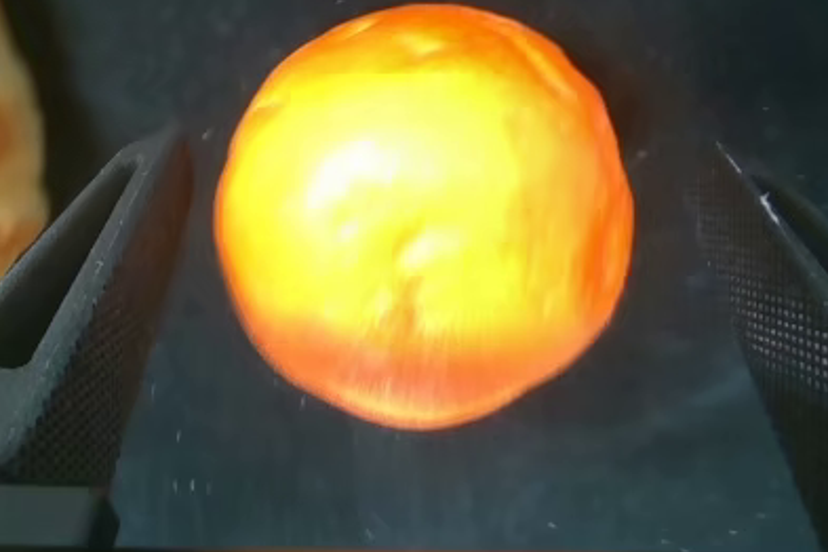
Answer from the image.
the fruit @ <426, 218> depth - 8.8 centimetres
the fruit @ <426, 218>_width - 6.2 centimetres
